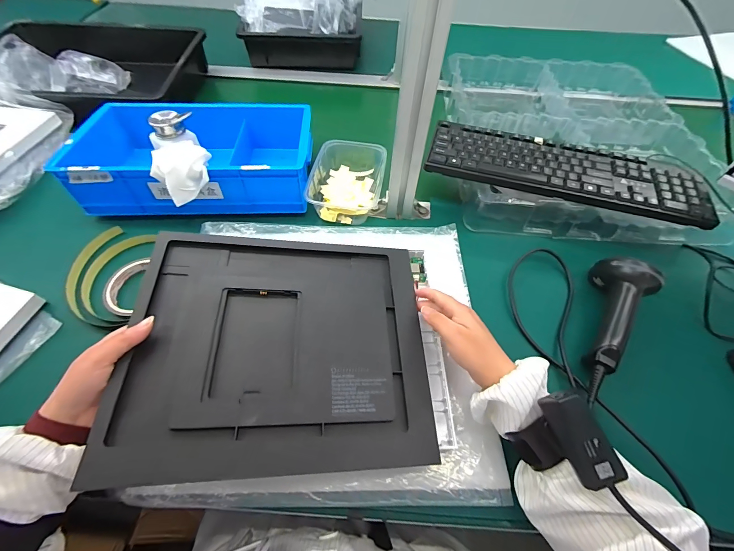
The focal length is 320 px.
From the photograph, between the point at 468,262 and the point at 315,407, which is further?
the point at 468,262

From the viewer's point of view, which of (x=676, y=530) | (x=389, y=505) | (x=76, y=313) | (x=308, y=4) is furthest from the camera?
(x=308, y=4)

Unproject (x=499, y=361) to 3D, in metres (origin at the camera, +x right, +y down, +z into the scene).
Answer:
(0.129, 0.083, 0.313)

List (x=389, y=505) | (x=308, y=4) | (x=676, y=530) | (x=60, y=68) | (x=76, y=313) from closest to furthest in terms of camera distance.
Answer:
1. (x=676, y=530)
2. (x=389, y=505)
3. (x=76, y=313)
4. (x=60, y=68)
5. (x=308, y=4)

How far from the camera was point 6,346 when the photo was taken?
38.7cm

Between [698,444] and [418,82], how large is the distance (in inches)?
21.91

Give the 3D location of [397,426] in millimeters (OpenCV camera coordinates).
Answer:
(29, 146, 312)

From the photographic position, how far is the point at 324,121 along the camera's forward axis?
3.024ft

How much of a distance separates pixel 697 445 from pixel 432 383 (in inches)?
13.76

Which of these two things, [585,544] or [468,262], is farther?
[468,262]

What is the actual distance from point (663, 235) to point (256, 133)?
71.7 centimetres

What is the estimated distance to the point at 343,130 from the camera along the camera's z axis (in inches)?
37.12

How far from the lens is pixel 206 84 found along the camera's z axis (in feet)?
2.533

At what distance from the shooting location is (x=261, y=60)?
2.569 feet

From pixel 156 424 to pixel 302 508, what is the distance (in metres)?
0.156

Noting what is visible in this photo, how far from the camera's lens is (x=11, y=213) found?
1.637 ft

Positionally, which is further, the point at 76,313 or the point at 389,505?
the point at 76,313

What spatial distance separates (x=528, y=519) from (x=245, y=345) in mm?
312

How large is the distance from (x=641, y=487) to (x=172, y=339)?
427 mm

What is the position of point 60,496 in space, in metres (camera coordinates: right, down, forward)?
(-0.249, 0.180, 0.263)

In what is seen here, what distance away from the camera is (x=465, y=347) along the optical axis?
0.318m

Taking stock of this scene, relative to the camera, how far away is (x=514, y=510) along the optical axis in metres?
0.312

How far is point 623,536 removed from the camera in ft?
0.799
